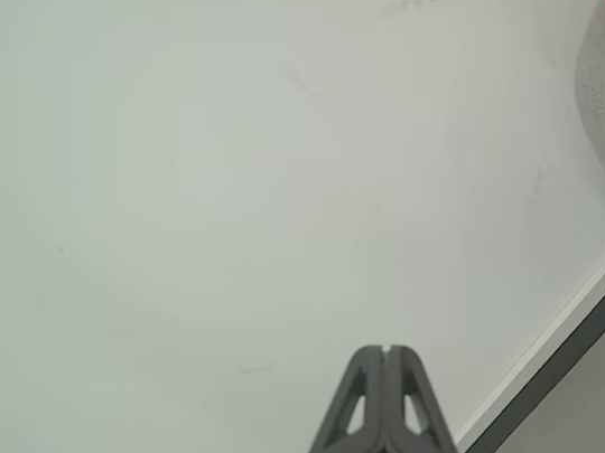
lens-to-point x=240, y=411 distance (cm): 68
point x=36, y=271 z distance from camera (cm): 62
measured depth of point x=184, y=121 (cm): 56
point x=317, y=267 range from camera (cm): 61
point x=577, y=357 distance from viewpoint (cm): 64
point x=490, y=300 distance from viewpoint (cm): 62
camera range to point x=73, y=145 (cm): 57
